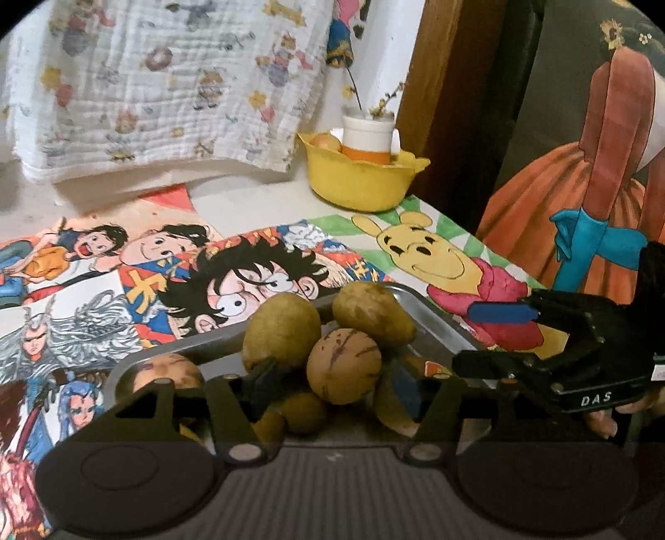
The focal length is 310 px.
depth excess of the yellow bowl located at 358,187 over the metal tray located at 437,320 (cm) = 14.9
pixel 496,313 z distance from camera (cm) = 23.0
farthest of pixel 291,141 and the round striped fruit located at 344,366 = pixel 291,141
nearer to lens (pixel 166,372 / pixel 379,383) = pixel 166,372
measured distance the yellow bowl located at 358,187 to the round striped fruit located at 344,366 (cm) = 32.6
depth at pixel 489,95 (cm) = 54.9
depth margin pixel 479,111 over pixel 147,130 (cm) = 27.2
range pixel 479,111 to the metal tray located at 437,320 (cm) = 58.0
